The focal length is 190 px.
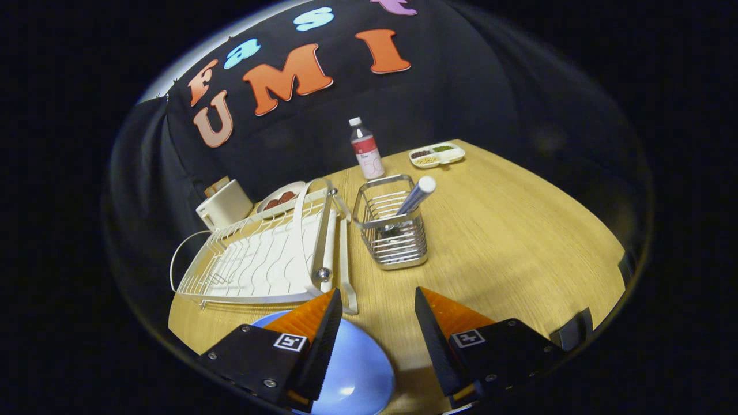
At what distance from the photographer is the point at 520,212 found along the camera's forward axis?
241mm

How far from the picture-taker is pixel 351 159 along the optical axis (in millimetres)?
709

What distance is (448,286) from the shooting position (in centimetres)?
19.5

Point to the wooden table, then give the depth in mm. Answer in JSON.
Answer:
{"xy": [519, 242], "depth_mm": 203}

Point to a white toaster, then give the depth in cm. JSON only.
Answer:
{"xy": [225, 204], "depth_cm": 49.5}

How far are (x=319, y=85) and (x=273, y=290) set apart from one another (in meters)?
0.723

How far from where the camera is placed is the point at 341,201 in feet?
1.218

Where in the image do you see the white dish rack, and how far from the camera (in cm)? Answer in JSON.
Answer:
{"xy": [259, 265], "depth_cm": 32.4}

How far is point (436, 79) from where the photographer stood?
48.9cm

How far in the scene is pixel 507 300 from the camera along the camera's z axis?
5.89 inches

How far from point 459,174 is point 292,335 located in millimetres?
430

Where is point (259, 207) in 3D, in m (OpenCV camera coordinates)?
(-0.390, -0.029, 0.558)

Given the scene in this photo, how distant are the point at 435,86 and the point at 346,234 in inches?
26.35

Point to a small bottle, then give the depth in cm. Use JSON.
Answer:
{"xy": [366, 148], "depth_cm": 41.4}

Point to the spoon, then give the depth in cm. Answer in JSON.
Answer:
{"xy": [417, 195], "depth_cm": 12.2}

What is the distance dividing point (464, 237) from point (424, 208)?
0.106 meters

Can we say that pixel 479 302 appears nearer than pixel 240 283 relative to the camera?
Yes

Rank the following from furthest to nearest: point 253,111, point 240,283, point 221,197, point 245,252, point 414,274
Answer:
point 253,111, point 221,197, point 245,252, point 240,283, point 414,274

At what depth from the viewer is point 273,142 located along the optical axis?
2.094 ft

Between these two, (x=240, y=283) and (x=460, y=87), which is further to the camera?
(x=460, y=87)

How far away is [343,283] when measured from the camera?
22.6cm

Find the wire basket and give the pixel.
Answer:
(392, 230)

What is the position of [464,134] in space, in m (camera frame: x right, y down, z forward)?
(0.363, -0.374, 0.631)
